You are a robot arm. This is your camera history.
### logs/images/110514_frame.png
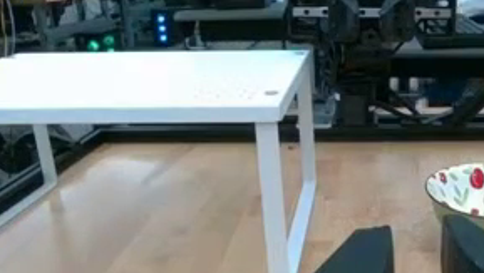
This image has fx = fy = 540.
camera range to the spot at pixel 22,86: 19 in.
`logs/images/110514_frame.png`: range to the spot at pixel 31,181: 26 in.
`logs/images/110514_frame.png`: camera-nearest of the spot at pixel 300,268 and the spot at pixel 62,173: The spot at pixel 300,268.
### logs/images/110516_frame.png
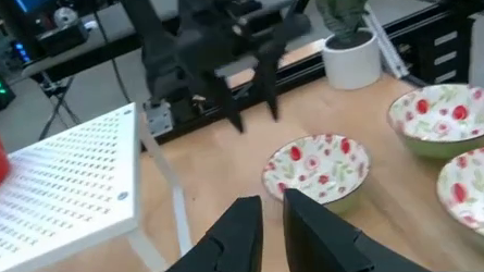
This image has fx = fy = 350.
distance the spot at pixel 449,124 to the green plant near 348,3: 9 in.
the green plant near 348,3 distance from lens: 22 in.
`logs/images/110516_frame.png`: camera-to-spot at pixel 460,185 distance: 14 in.
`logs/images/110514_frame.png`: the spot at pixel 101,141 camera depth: 33 in.
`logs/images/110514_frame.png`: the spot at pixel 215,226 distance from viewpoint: 21 in.
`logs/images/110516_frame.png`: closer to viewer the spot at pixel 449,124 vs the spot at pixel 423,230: The spot at pixel 423,230.
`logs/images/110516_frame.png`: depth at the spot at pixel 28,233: 12 in.
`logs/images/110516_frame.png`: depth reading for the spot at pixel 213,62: 13 in.
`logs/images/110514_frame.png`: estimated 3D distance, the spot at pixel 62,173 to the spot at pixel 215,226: 10 in.
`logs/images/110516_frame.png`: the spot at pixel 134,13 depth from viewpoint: 23 in.
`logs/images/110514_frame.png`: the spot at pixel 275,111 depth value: 15 in.
